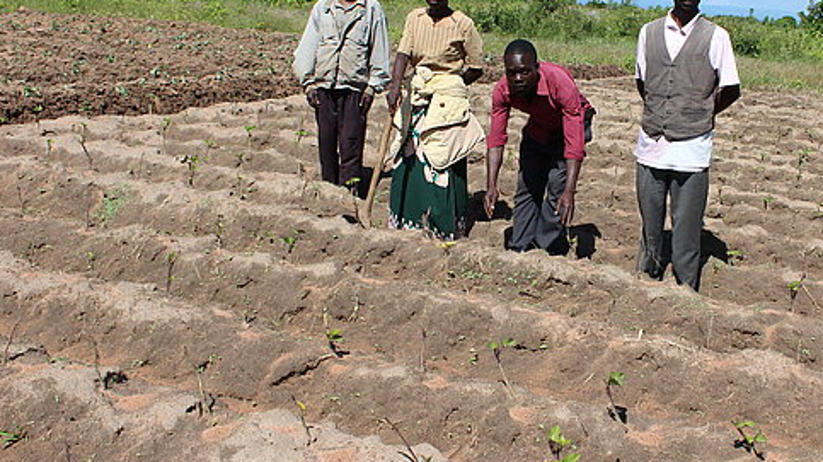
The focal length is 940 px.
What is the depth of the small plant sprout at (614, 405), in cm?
341.4
